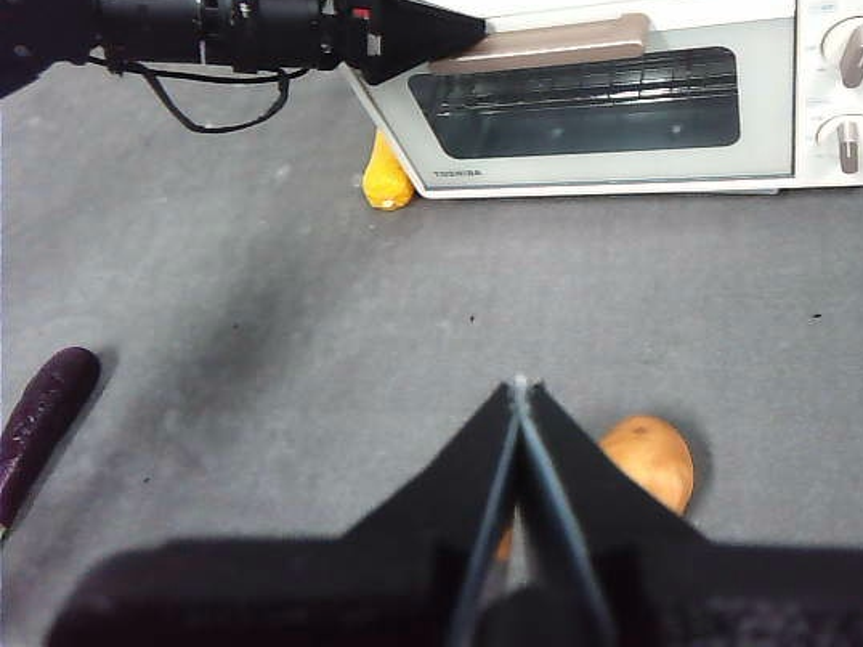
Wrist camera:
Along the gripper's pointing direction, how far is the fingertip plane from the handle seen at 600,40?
31.3 cm.
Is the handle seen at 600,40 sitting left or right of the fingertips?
Right.
